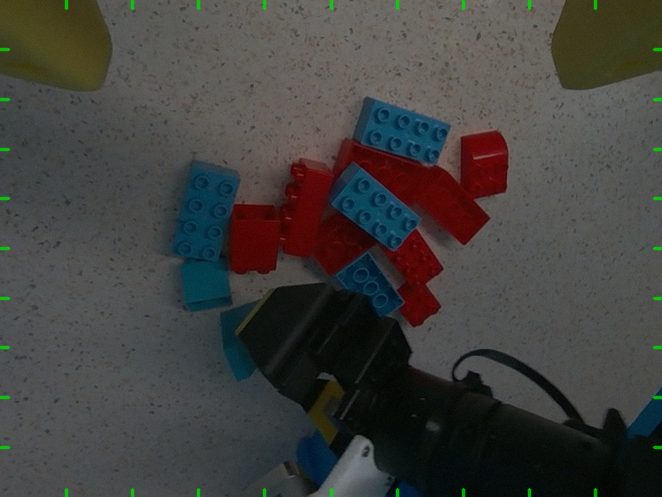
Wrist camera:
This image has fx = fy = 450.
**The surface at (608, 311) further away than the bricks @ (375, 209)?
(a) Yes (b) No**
(a) Yes

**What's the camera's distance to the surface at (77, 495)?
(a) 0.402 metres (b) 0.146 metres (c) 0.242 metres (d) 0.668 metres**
(a) 0.402 metres

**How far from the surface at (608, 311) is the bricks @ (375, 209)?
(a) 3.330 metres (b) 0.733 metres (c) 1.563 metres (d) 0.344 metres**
(d) 0.344 metres

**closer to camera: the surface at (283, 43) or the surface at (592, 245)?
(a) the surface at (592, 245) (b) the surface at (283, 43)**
(b) the surface at (283, 43)

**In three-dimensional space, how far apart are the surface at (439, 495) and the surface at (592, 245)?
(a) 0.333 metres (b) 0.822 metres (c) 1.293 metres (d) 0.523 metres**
(a) 0.333 metres

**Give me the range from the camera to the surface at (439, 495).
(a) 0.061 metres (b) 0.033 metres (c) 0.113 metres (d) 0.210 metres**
(d) 0.210 metres

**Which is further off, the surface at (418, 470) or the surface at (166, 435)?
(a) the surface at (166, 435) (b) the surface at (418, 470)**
(a) the surface at (166, 435)

